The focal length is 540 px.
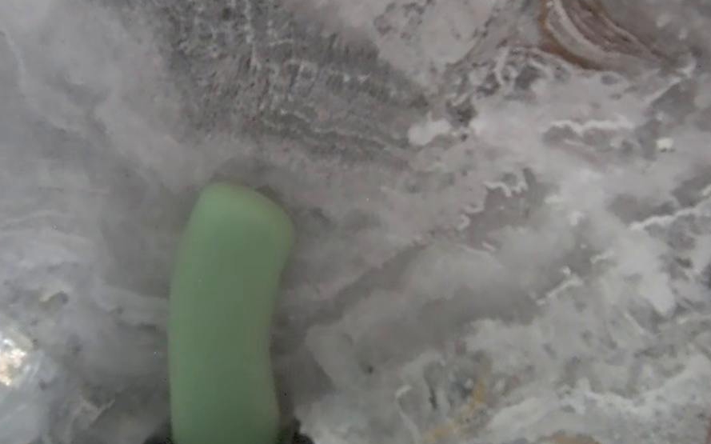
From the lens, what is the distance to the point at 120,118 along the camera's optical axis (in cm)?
7.8

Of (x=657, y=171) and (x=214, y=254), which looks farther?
(x=657, y=171)

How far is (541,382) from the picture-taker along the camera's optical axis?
0.353 ft

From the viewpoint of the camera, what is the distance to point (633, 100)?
0.101 metres

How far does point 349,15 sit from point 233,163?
29 mm

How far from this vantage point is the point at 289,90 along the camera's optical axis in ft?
0.278

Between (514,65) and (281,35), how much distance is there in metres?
0.039

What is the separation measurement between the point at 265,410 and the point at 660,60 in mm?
85

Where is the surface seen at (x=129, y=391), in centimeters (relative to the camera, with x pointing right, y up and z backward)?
(-3.8, -2.7, -8.7)

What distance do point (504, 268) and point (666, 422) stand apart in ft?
0.138

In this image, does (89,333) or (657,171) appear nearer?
(89,333)

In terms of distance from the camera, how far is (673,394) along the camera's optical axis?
0.115 meters

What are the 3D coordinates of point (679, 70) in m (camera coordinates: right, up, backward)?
(0.052, 0.025, -0.103)

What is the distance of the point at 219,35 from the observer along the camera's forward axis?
80 mm

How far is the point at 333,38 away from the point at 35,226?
0.056 meters

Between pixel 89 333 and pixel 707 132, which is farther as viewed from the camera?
pixel 707 132

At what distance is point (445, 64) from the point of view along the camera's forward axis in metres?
0.091

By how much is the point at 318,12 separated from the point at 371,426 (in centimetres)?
6.7

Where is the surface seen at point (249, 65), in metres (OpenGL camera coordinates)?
(-0.017, 0.023, -0.082)

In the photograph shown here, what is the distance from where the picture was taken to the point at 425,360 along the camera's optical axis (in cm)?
10.1

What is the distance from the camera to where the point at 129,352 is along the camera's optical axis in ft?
0.282
